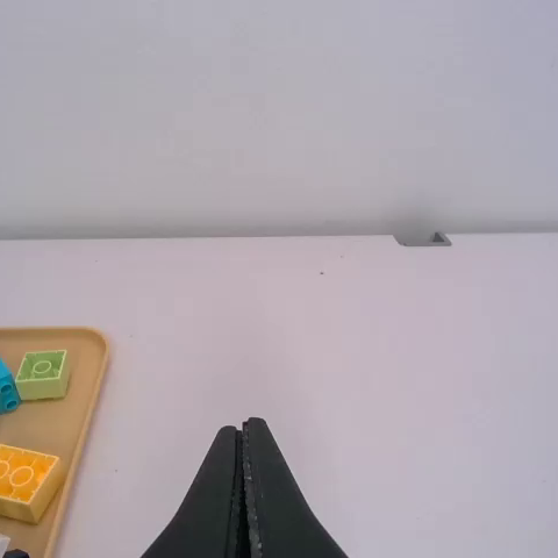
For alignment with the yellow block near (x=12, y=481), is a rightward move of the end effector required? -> No
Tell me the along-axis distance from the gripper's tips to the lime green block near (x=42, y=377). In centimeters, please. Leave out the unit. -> 19.7
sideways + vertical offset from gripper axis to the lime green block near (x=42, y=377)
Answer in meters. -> left: 0.145 and down: 0.135
